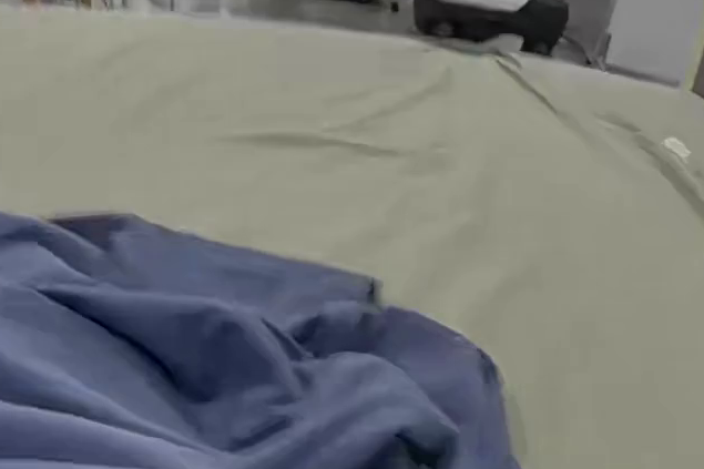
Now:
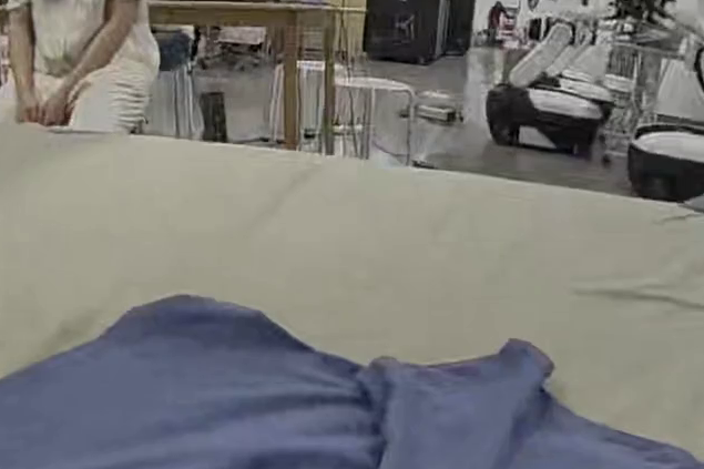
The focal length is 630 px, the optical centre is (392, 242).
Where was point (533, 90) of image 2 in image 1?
out of view
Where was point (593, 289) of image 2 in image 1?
[244, 133]
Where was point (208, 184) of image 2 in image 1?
out of view
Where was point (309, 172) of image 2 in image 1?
out of view
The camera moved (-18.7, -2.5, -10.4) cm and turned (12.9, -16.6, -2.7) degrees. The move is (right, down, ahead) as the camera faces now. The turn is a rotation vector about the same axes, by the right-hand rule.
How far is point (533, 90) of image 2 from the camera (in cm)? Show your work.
In image 1: out of view, so can't triangulate
Estimated depth ~ 368.9 cm
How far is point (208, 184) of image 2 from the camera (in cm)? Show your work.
In image 1: out of view, so can't triangulate
Estimated depth ~ 91.5 cm
